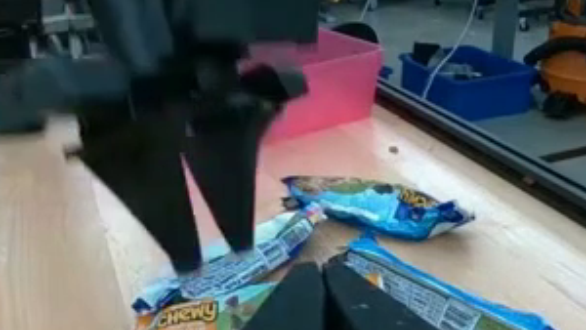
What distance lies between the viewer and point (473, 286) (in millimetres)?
381

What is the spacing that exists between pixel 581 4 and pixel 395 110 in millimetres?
2742

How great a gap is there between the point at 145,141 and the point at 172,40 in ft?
0.162

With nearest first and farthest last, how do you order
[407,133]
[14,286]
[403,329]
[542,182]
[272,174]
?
[403,329] < [14,286] < [542,182] < [272,174] < [407,133]

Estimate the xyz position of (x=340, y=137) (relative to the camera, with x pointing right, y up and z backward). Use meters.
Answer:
(0.044, 0.026, -0.603)

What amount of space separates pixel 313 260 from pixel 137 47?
191mm

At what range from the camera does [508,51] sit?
11.549 feet

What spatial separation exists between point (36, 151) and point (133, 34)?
0.375 m

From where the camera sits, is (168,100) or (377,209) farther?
(377,209)

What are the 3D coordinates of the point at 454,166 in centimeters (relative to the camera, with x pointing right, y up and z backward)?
(13.3, -0.2, -53.2)

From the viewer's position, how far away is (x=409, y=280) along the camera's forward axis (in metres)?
0.355

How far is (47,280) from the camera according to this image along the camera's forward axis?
40.4 centimetres

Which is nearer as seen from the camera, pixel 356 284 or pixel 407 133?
pixel 356 284

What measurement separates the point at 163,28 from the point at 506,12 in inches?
137.52

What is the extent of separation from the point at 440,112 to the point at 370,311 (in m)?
0.550

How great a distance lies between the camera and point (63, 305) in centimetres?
37.7

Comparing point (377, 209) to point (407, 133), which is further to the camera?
point (407, 133)

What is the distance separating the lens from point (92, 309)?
37.4cm

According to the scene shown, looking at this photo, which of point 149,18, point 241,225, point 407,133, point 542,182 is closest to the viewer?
point 149,18

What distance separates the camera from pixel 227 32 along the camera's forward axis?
28.0cm

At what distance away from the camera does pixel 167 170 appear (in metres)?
0.297

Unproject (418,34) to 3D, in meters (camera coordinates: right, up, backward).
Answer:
(0.780, 0.816, -4.019)

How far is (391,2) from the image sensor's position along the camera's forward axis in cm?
502.5
